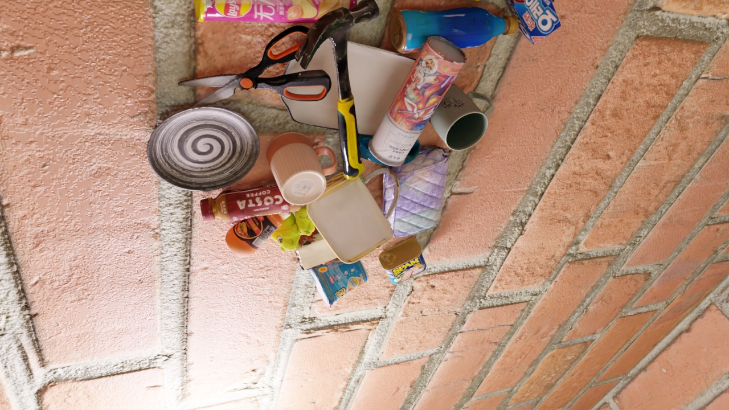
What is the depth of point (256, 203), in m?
0.92
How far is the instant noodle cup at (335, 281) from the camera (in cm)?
118.8
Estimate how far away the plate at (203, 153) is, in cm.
85.9
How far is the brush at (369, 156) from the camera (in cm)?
97.1
